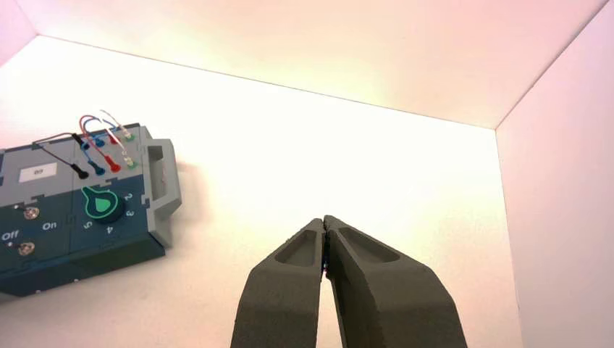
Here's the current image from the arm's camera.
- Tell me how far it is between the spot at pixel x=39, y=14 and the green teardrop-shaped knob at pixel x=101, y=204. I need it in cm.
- My estimate is 61.0cm.
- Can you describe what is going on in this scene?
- A dark gripper reaches in from the bottom of the view, over a plain, brightly lit pale surface with pale walls around it. On the left sits a dark panel box with a grey handle, switches, a dial and several colored wires plugged into it.
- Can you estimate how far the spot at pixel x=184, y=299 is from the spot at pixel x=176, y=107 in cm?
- Somewhere around 40.4cm.
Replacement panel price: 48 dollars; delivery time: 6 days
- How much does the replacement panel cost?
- The replacement panel costs 48 dollars.
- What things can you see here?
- I can see a dark gripper, a panel box with a dial, switches, colored wires and a grey handle, and a pale surface with walls.
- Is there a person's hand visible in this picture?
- No, there isn't.
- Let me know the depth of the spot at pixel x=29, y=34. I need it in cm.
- It's about 75.1cm away.
